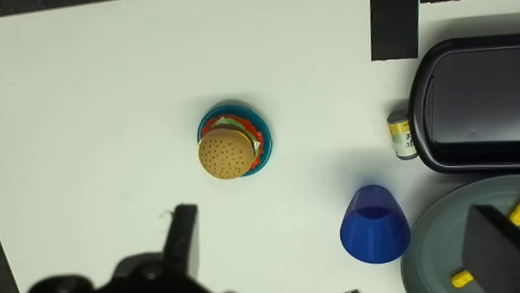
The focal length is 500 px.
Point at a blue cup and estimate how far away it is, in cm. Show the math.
Location: (375, 226)
Edge pixels: (346, 211), (409, 242)
Size in the image = √((409 − 346)² + (242 − 211)²) = 70 px
Actual size ≈ 7.9 cm
Depth = focal length × actual size ÷ size in the image = 500 × 7.9 ÷ 70 = 56.4 cm
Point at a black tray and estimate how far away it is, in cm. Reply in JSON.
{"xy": [498, 120], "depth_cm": 55.9}
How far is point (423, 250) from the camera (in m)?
0.64
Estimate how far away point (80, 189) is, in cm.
75.2
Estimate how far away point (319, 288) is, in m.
0.72
